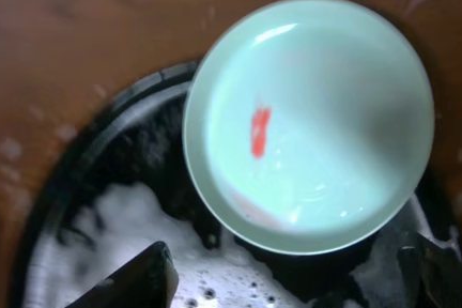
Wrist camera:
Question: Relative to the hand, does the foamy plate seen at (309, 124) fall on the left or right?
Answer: right

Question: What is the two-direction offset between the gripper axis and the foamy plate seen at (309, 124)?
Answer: right 0.025 metres, down 0.034 metres

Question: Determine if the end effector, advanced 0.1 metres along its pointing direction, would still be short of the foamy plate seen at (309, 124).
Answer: yes

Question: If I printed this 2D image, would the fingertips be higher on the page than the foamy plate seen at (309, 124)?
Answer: no

